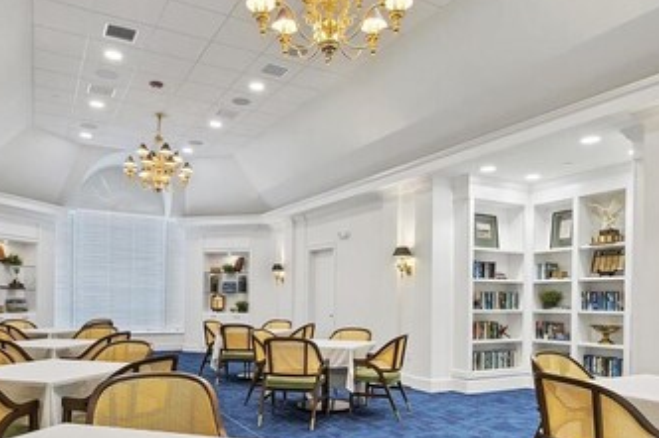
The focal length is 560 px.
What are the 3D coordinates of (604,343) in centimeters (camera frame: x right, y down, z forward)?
(338, 156, 678)

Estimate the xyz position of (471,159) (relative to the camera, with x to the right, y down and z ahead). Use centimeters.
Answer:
(166, -67, 669)

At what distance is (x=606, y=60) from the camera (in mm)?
4837

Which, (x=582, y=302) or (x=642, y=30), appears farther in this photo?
(x=582, y=302)

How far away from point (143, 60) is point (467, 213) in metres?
4.33

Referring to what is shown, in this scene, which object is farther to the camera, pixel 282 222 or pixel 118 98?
pixel 282 222

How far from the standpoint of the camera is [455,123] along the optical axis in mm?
6535

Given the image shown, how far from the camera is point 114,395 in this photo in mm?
2340

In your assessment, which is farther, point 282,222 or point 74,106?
point 282,222

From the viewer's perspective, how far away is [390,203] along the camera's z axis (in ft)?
27.4

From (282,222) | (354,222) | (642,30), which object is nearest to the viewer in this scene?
(642,30)

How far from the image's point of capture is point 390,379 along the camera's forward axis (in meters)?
5.83

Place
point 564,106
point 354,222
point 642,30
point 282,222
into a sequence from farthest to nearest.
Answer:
point 282,222 > point 354,222 > point 564,106 > point 642,30

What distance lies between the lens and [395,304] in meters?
7.99

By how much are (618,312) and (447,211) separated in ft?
7.92

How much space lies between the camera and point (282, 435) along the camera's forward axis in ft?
16.2

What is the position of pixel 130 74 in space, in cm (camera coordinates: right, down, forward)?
(-234, -166, 672)

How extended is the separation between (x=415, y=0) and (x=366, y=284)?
15.6 feet

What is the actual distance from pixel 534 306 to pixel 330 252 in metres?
3.72

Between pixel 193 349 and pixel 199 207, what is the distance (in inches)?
123

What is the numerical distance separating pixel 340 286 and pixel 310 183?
184 cm

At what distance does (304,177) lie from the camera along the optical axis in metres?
9.53

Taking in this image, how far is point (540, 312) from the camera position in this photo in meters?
7.74
